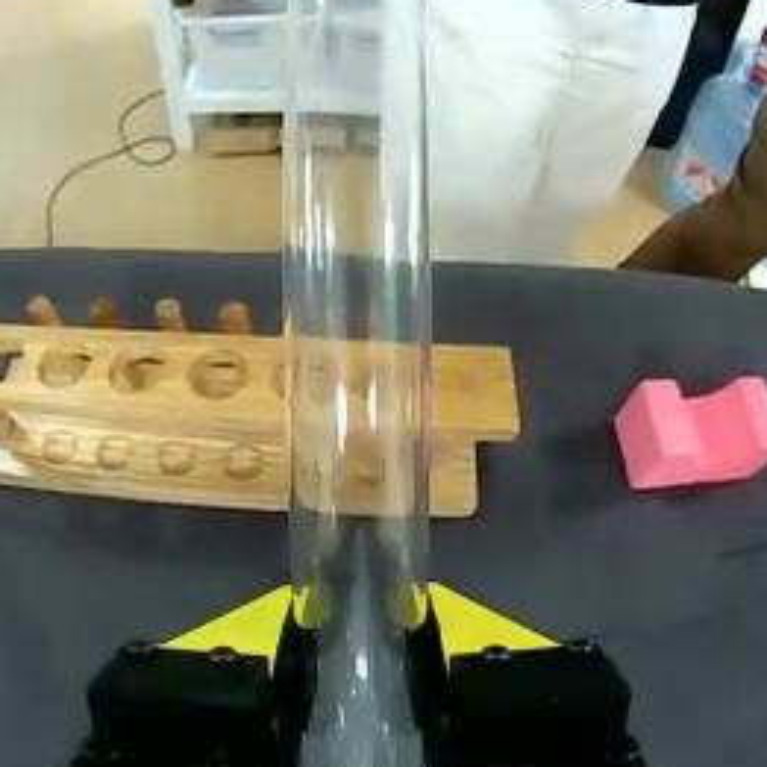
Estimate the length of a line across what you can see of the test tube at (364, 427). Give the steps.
Actual span ≈ 2.1 cm
Edges: (290, 430), (428, 426)
Span in pixels = √((428 − 290)² + (430 − 426)²) = 138 px
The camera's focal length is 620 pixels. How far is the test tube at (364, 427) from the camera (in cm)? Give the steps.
Distance from the camera = focal length × actual span ÷ span in pixels = 620 × 2.1 ÷ 138 = 9.4 cm
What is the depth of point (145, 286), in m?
0.337
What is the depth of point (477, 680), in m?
0.074
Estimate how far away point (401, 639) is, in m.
0.093
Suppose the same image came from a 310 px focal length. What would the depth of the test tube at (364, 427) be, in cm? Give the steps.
Distance from the camera = focal length × actual span ÷ span in pixels = 310 × 2.1 ÷ 138 = 4.7 cm
